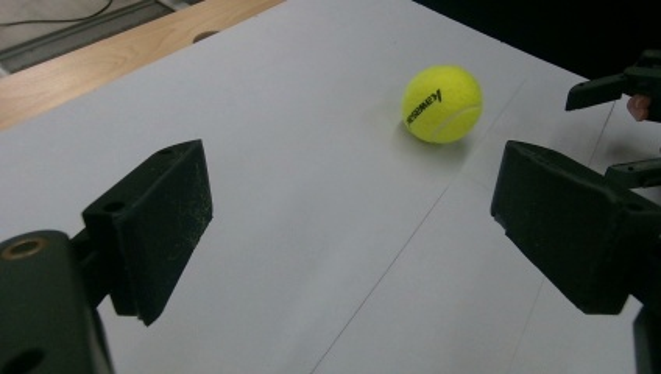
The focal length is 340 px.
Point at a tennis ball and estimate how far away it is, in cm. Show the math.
Location: (443, 102)
Opposite edges: (402, 104), (482, 104)
Apparent span = 482 - 402 = 80 px
True span ≈ 6.3 cm
Depth = focal length * true span / apparent span = 340 * 6.3 / 80 = 26.8 cm
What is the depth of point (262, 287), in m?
0.21
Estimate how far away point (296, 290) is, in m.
0.21
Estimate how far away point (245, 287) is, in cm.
21.2
